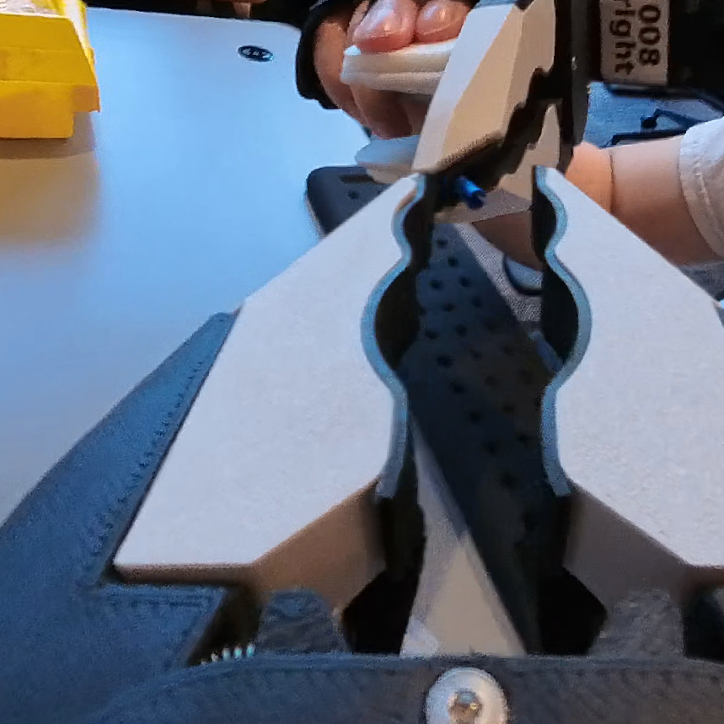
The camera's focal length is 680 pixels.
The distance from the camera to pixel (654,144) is 437 mm.
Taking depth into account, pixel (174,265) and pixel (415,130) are 263 mm apart.
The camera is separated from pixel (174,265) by 472 mm.
